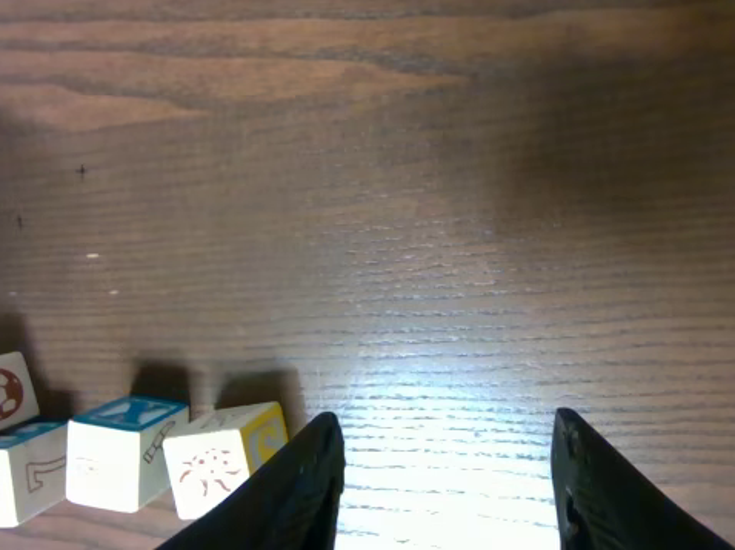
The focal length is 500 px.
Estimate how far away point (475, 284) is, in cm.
18.2
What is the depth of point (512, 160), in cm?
17.7
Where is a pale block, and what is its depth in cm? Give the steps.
Position in the image: (116, 472)
Endpoints: (113, 509), (133, 397)
Apparent span = sqrt((133 - 113)**2 + (509 - 397)**2) = 114 px
Physical span ~ 4.2 cm
Distance from the camera = focal length * physical span / apparent span = 500 * 4.2 / 114 = 18.4 cm
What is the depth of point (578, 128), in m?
0.173
